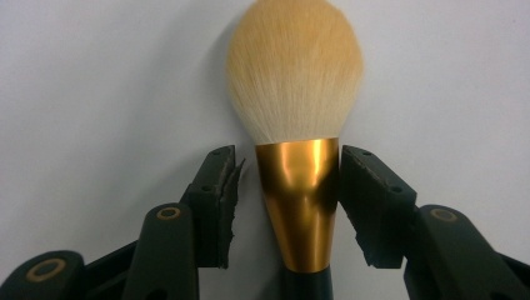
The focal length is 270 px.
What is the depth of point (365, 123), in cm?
11.6
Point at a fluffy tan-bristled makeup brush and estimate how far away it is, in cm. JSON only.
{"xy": [295, 59], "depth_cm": 8.2}
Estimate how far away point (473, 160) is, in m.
0.119
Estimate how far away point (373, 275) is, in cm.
11.6
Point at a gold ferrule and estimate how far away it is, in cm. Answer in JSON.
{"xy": [299, 164], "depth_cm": 9.0}
